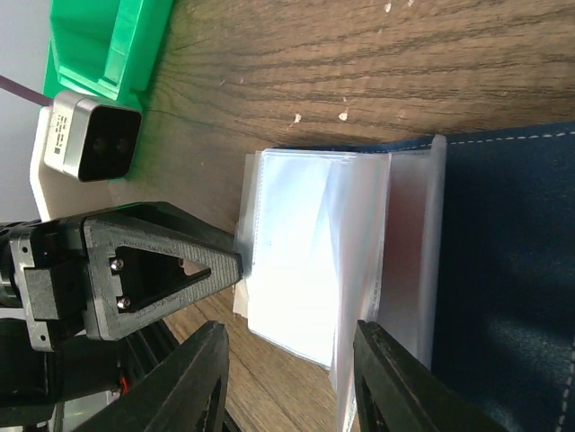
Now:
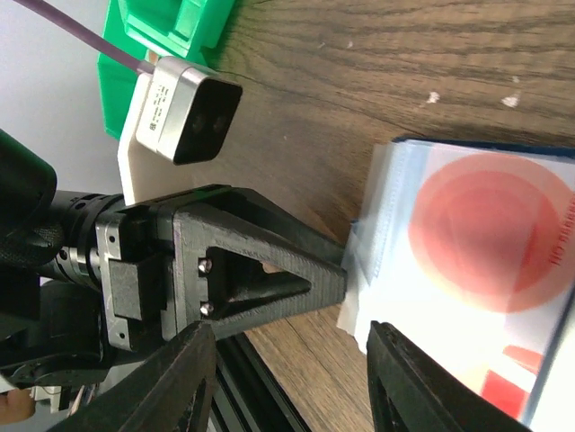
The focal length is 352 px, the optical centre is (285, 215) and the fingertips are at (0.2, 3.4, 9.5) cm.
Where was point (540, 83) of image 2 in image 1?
[358, 101]
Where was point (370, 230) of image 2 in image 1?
[248, 224]
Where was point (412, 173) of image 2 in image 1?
[270, 174]
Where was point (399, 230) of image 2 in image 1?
[267, 221]
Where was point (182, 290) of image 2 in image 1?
[98, 289]
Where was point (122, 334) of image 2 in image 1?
[43, 336]
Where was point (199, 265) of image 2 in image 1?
[111, 264]
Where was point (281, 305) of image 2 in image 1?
[188, 291]
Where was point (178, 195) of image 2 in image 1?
[94, 211]
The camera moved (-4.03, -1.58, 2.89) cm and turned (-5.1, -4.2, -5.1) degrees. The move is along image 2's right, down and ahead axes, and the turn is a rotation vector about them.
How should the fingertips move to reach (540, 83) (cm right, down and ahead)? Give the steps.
In image 1: (358, 101)
Lens distortion: small
Without the rotation = (358, 101) rotated by (5.1, 4.2, 5.1) degrees = (400, 71)
Parallax in x = 400 - 540 = -140 px
Pixels from centre = 400 - 285 = 115 px
Depth = (focal length · move right - pixels from centre · move ahead) / parallax = (352 · (-4.03) - 115 · 2.89) / (-140) = (-1418.56 - 332.35) / (-140) = -1750.91 / (-140) = 12.5 cm
Right of the camera ≈ 9.2 cm
Down from the camera ≈ -4.8 cm
Offset = (right, down, depth) - fingertips = (9.2, -4.8, 12.5) - (0.2, 3.4, 9.5) = (9.0, -8.2, 3.0) cm
Would closing now pinch that exact spot? no
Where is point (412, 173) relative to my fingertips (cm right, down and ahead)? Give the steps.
In image 1: (270, 174)
Lens distortion: small
Without the rotation = (270, 174) rotated by (5.1, 4.2, 5.1) degrees = (301, 142)
Parallax in x = 301 - 412 = -111 px
Pixels from centre = 301 - 285 = 16 px
Depth = (focal length · move right - pixels from centre · move ahead) / parallax = (352 · (-4.03) - 16 · 2.89) / (-111) = (-1418.56 - 46.24) / (-111) = -1464.8 / (-111) = 13.2 cm
Right of the camera = (x - centre x) · depth / focal length = (412 - 285) · 13.2 / 352 = 4.8 cm
Down from the camera = (y - centre y) · depth / focal length = (173 - 215) · 13.2 / 352 = -1.6 cm
Offset = (right, down, depth) - fingertips = (4.8, -1.6, 13.2) - (0.2, 3.4, 9.5) = (4.6, -5.0, 3.7) cm
Would closing now pinch that exact spot? no
